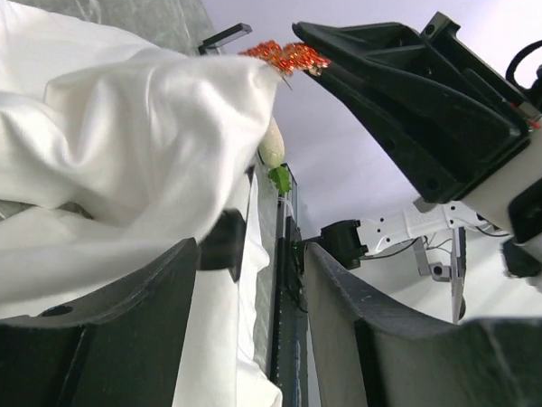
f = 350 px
Distance to pixel (525, 303) exceeds distance to pixel (242, 85) by how much?
~116.0 cm
Depth to pixel (430, 7), please.
~68.9 cm
Which lies at the greater depth: pixel (110, 311) or pixel (174, 118)?
pixel (174, 118)
Please report the distance between the lens and pixel (331, 118).
~83.7 cm
Find the real distance, not the image one, between pixel (331, 118) and pixel (430, 7).
~28.6 cm
